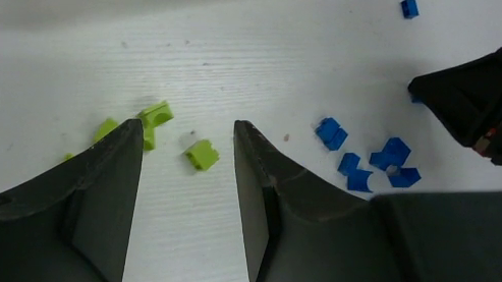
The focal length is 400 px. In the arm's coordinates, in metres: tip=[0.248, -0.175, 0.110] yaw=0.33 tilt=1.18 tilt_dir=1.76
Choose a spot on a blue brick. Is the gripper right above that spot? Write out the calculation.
Blue brick: pixel (350, 161)
Spot straight below the gripper: (142, 155)
Gap right in the image ≈ 0.151 m
Gap up in the image ≈ -0.002 m
Image right, in the arm's axes = (cos(yaw), sin(yaw)) = (cos(0.33), sin(0.33)) = (0.946, 0.324)
Image up, in the arm's axes = (-sin(yaw), cos(yaw)) = (-0.324, 0.946)
Move = gap right × image right + gap up × image up = 0.151 × (0.946, 0.324) + (-0.002) × (-0.324, 0.946) = (0.143, 0.047) m
New position = tip + move = (0.248, -0.175) + (0.143, 0.047) = (0.391, -0.128) m
Length of the move = √(0.143² + 0.047²) = 0.151 m
Lined up (within 0.02 m)? 0.151 ≥ 0.02, so no
